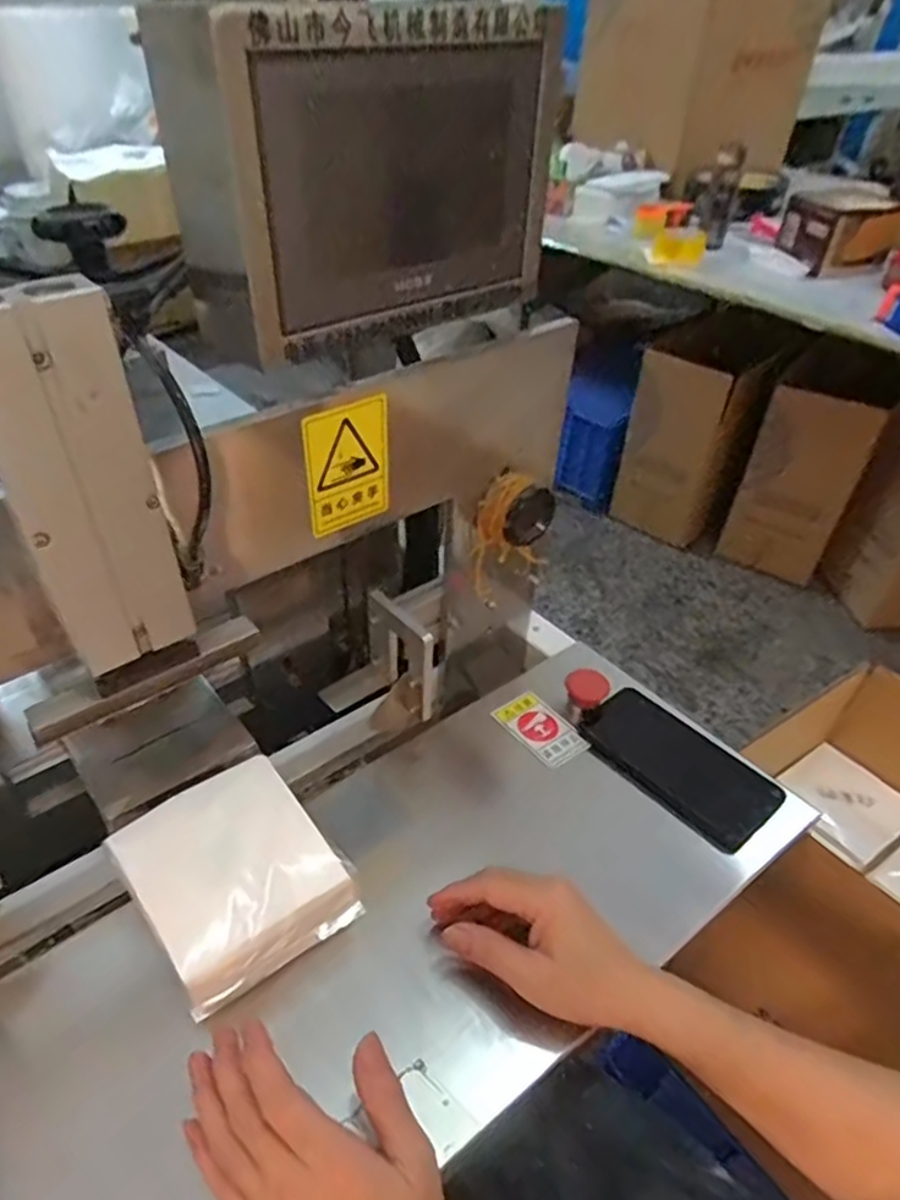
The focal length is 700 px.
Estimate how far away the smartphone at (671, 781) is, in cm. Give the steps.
Edges: (590, 709), (760, 829)
Real size across the view ≈ 17.5 cm
Size in the image = √((760 − 590)² + (829 − 709)²) = 208 px
Depth = focal length × real size / size in the image = 700 × 17.5 / 208 = 58.9 cm
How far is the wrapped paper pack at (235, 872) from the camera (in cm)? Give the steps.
Edges: (153, 935), (320, 831)
Real size across the view ≈ 12.6 cm
Size in the image = √((320 − 153)² + (935 − 831)²) = 197 px
Depth = focal length × real size / size in the image = 700 × 12.6 / 197 = 44.8 cm
